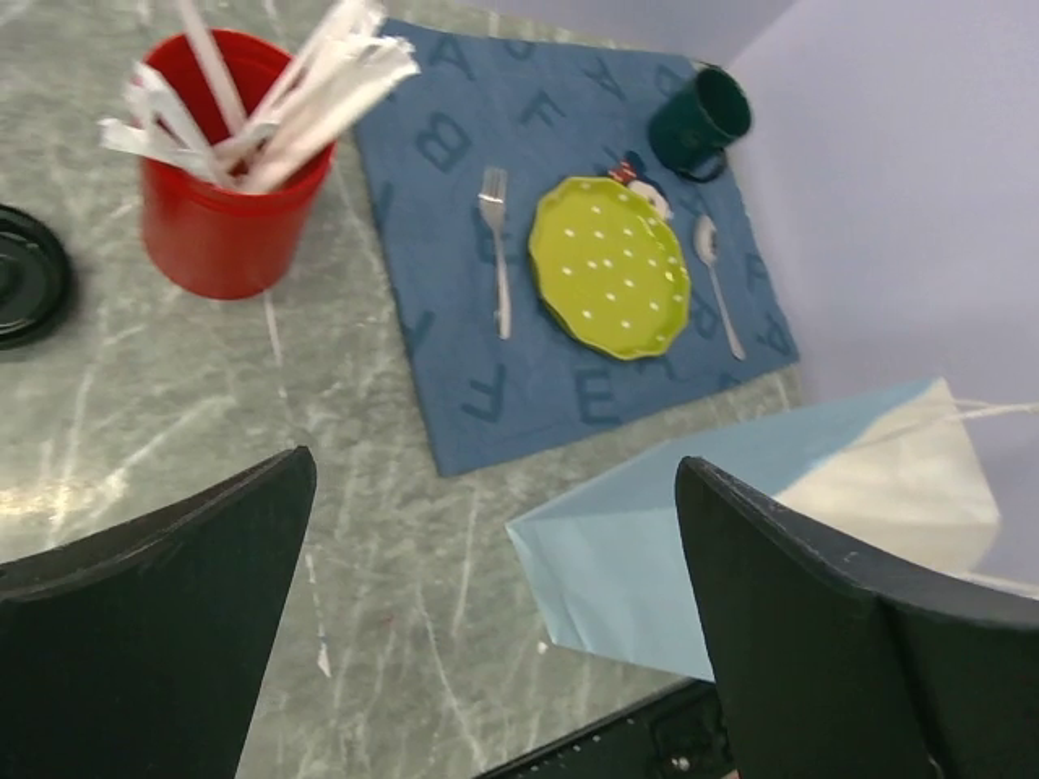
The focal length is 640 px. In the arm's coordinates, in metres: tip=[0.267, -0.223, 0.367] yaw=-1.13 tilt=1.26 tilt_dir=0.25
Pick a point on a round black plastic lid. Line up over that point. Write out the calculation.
Round black plastic lid: at (34, 260)
Where the gripper would land: (250, 555)
Error right in the picture ≈ -0.157 m
Error up in the picture ≈ 0.174 m
Picture right, in the arm's axes = (cos(yaw), sin(yaw)) = (cos(-1.13), sin(-1.13)) = (0.427, -0.904)
Picture up, in the arm's axes = (-sin(yaw), cos(yaw)) = (0.904, 0.427)
Move = error right × picture right + error up × picture up = -0.157 × (0.427, -0.904) + 0.174 × (0.904, 0.427) = (0.090, 0.216) m
Target = tip + move = (0.267, -0.223) + (0.090, 0.216) = (0.357, -0.007) m
Distance to move = √(0.090² + 0.216²) = 0.234 m
Lined up already (within 0.02 m)? 0.234 ≥ 0.02, so no
